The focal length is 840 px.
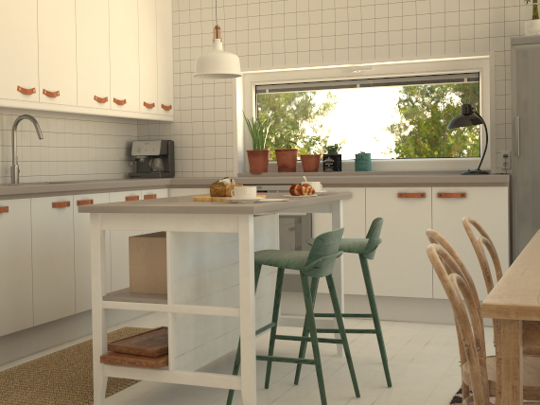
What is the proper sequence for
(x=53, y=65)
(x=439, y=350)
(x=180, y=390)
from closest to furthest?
(x=180, y=390) → (x=439, y=350) → (x=53, y=65)

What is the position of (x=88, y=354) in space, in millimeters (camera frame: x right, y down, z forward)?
(-987, 825, 4528)

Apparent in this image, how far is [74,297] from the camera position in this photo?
483 centimetres

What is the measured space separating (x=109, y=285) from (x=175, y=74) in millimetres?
2010

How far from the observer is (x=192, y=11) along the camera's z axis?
6.41m

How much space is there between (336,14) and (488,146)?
141cm

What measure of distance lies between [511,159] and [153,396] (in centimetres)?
308

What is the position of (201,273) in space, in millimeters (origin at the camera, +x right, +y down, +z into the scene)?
(-299, 313, 3672)

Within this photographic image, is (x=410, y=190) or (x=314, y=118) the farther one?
(x=314, y=118)

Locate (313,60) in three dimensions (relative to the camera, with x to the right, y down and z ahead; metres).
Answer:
(0.31, -1.03, 6.09)

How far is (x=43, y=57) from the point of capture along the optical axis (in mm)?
4901

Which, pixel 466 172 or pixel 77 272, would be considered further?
pixel 466 172

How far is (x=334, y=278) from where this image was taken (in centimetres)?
446

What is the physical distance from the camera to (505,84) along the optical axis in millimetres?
5636

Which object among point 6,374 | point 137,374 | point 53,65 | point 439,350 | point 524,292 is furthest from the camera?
point 53,65

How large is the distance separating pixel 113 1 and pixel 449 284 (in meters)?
4.34

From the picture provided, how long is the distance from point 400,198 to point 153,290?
226cm

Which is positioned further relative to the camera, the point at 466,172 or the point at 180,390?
the point at 466,172

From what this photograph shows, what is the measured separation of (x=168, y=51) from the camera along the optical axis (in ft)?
21.0

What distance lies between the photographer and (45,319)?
4.58 meters

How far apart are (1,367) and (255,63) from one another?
119 inches

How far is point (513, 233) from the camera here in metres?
5.17

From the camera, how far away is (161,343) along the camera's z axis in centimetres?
360
